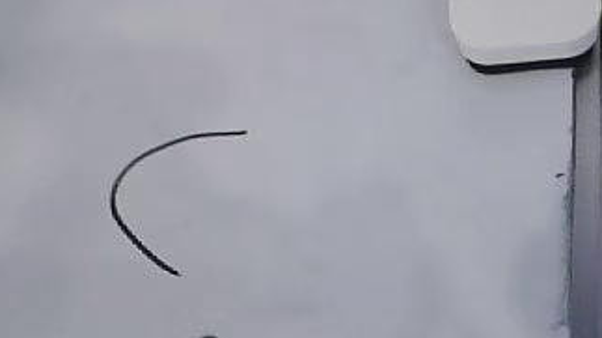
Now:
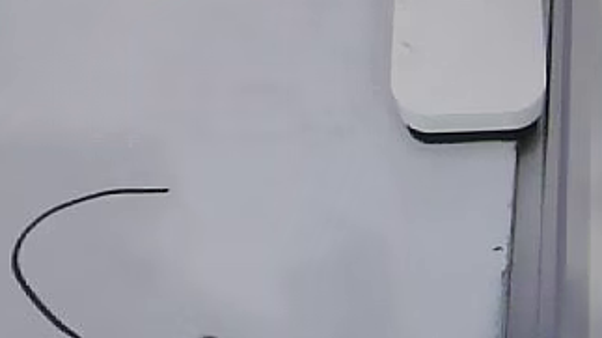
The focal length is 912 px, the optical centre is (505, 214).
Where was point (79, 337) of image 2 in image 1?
[177, 273]
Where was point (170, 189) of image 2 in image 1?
[248, 131]
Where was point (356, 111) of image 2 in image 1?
[416, 45]
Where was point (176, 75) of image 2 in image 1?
[243, 19]
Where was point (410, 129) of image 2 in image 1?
[470, 62]
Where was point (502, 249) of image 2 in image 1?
[563, 175]
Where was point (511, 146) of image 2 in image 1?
[568, 73]
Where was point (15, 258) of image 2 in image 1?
[113, 202]
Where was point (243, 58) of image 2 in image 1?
out of view
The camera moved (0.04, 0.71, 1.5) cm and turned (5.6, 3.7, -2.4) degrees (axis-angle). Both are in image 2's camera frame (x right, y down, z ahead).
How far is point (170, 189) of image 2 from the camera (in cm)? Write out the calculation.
Match in image 1: (248, 131)
Lens distortion: small
Without the rotation = (248, 131) rotated by (-5.6, -3.7, 2.4) degrees = (186, 207)
Parallax in y = 207 - 189 = 18 px
Pixels from centre = 207 - 214 = -7 px
Depth = (focal length * move down - pixels from centre * move ahead) / parallax = (912 * 0.71 - (-7) * 1.5) / 18 = (647.52 - (-10.5)) / 18 = 658.02 / 18 = 36.6 cm
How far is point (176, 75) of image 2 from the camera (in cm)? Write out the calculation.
Match in image 1: (243, 19)
Lens distortion: small
Without the rotation = (243, 19) rotated by (-5.6, -3.7, 2.4) degrees = (190, 96)
Parallax in y = 96 - 75 = 21 px
Pixels from centre = 96 - 214 = -118 px
Depth = (focal length * move down - pixels from centre * move ahead) / parallax = (912 * 0.71 - (-118) * 1.5) / 21 = (647.52 - (-177)) / 21 = 824.52 / 21 = 39.3 cm
